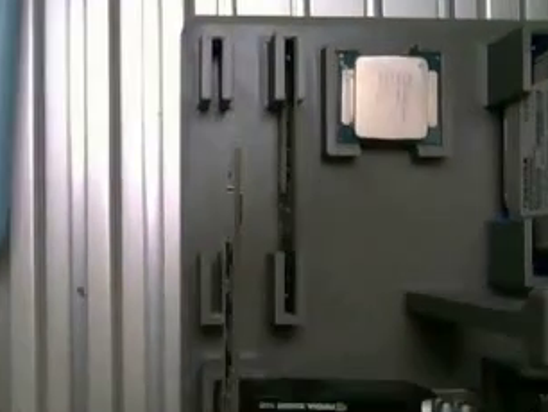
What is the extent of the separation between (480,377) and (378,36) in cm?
18.7

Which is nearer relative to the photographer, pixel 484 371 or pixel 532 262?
pixel 532 262

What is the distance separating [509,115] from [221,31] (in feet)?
0.51

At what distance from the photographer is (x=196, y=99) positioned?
371 mm

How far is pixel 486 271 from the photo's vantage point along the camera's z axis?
1.274 feet

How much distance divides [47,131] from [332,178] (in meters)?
0.15

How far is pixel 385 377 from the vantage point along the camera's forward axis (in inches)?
14.80

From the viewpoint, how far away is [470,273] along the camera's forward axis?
1.269 feet

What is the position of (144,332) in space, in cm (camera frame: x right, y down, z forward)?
(-6.8, 6.7, 36.3)

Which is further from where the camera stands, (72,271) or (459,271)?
(459,271)

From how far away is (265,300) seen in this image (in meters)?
0.37

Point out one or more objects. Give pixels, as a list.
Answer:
- ram (231, 328)

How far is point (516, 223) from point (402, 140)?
0.225 feet

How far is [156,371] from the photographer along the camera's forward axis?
36.3 centimetres

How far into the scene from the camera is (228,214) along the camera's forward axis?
14.49 inches

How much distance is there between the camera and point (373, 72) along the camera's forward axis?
1.219 feet

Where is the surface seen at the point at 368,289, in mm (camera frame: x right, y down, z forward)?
(48, 44, 378)
